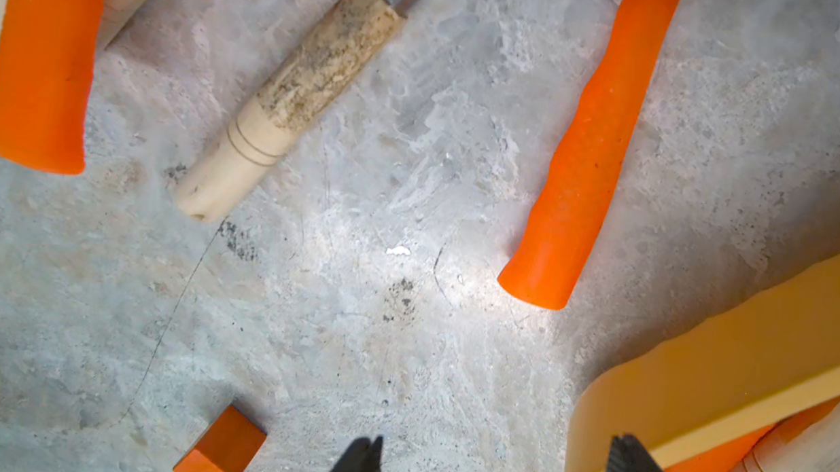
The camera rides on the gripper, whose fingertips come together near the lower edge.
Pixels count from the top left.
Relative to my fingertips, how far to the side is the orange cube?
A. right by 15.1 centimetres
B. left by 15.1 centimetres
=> B
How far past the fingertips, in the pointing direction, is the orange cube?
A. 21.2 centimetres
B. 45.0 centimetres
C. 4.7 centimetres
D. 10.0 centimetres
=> D
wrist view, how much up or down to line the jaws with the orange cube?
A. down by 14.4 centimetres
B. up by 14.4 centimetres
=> A
